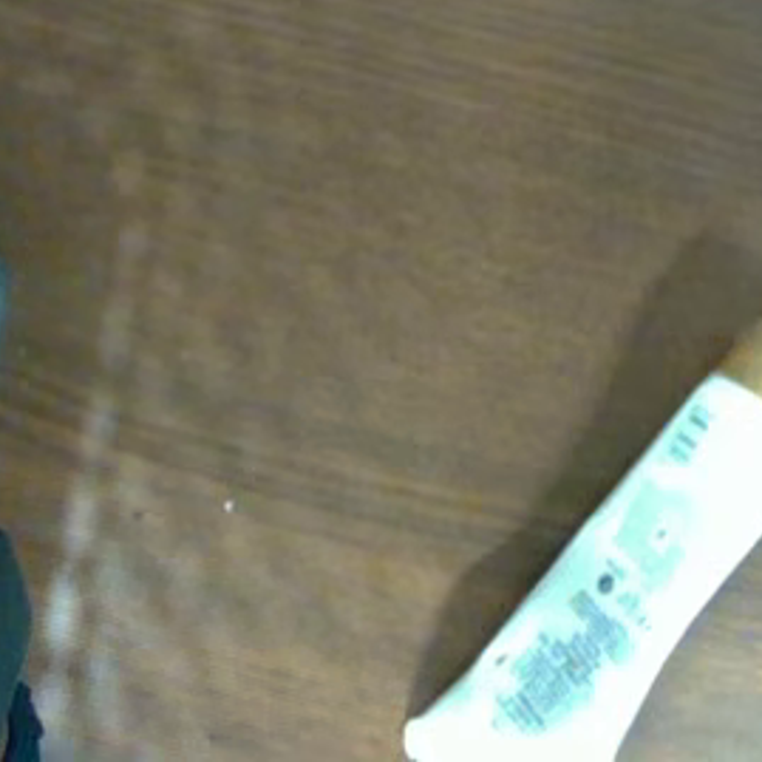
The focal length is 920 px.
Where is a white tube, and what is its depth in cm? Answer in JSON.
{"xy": [542, 703], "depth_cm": 31.4}
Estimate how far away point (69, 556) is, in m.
0.363
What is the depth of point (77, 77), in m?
0.380
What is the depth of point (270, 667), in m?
0.355
